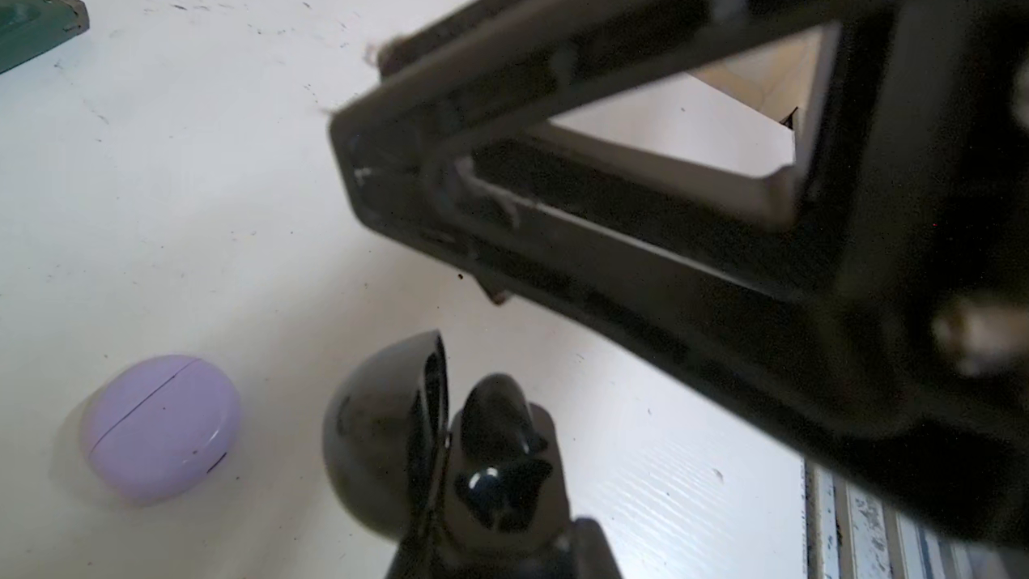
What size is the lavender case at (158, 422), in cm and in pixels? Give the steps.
Actual size ≈ 4.8 cm
Endpoints: (123, 372), (200, 481)
Apparent size = √((200 - 123)² + (481 - 372)²) = 133 px
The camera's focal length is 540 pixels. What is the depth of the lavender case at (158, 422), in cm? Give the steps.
Distance = focal length × actual size / apparent size = 540 × 4.8 / 133 = 19.5 cm
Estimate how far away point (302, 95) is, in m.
0.367
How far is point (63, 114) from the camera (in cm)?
29.6
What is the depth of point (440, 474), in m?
0.088
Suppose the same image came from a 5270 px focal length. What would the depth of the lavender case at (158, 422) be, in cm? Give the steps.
Distance = focal length × actual size / apparent size = 5270 × 4.8 / 133 = 190.2 cm
